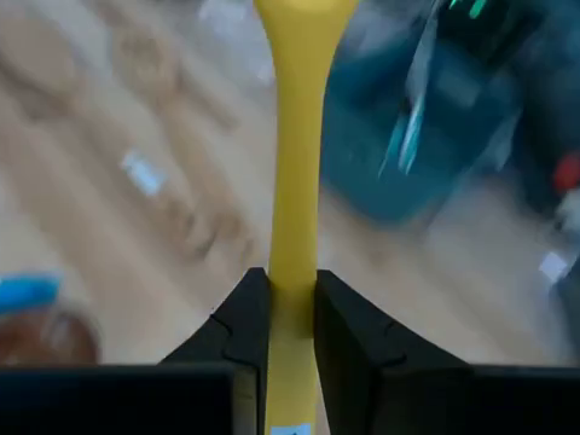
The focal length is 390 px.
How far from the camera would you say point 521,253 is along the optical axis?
39.9cm

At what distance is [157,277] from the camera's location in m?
0.260

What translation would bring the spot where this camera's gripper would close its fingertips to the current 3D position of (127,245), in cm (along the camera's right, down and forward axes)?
(-11.4, 0.1, 15.6)

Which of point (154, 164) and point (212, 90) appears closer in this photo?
point (154, 164)

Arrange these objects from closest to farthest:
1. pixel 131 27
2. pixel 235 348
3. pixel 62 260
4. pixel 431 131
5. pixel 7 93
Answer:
pixel 235 348
pixel 62 260
pixel 7 93
pixel 131 27
pixel 431 131

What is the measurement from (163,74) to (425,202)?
0.275 metres

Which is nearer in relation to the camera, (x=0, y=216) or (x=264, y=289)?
(x=264, y=289)

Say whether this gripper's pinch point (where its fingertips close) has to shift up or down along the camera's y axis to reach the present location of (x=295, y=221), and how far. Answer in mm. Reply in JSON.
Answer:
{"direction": "up", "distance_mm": 18}

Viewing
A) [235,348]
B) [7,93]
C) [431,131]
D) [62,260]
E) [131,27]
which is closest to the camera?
[235,348]

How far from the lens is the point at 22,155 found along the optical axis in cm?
27.8

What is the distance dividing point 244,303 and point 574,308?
33.9 centimetres

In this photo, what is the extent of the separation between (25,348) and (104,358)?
0.043 meters

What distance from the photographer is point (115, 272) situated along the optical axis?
0.251m

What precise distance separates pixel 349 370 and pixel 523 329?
338 millimetres

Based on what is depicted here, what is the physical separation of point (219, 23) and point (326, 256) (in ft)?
1.085

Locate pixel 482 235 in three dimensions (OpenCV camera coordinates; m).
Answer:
(0.185, 0.017, 0.397)

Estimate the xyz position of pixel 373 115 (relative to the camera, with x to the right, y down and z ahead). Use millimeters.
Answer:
(94, -116, 456)

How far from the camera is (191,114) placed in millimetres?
365

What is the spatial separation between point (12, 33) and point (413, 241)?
1.392 ft

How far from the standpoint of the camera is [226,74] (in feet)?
1.375

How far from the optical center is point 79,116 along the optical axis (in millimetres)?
318

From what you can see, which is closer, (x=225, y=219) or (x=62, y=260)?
(x=62, y=260)

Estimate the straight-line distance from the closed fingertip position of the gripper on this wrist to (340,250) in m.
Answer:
0.222

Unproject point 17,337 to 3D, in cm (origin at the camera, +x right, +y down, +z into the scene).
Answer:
(-14.5, 6.4, 19.4)

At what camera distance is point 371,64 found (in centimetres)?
39.4

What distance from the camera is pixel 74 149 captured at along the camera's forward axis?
0.297 meters

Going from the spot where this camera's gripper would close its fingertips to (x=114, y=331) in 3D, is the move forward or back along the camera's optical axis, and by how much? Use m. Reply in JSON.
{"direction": "forward", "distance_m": 0.120}
